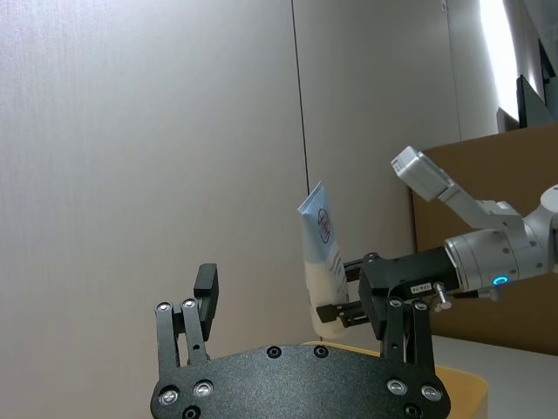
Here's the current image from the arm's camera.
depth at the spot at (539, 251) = 31.3 cm
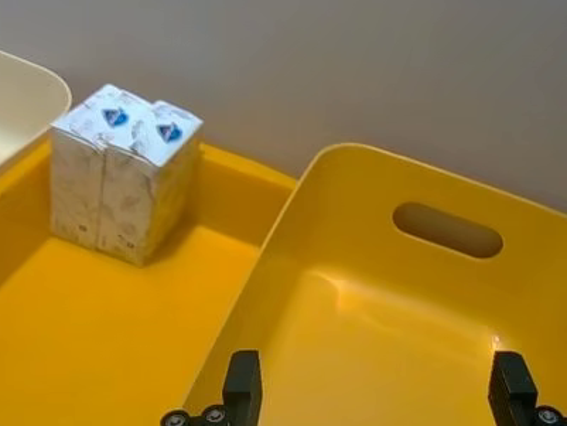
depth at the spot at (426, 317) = 41.8 cm
